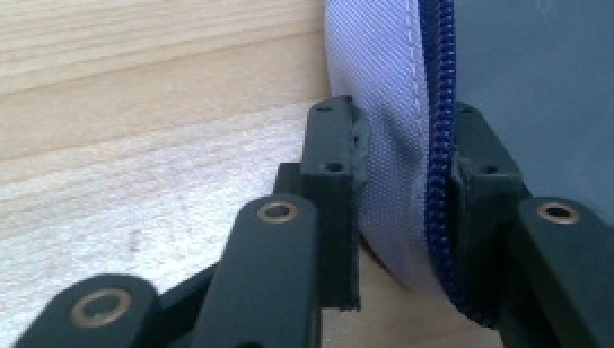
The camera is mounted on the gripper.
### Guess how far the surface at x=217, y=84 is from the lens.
11.7 centimetres

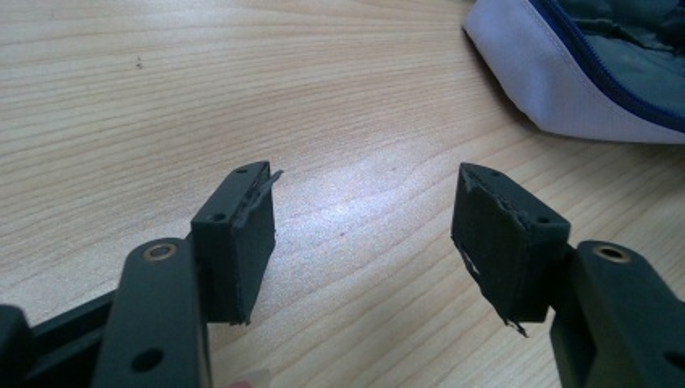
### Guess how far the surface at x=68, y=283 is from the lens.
9.9 centimetres

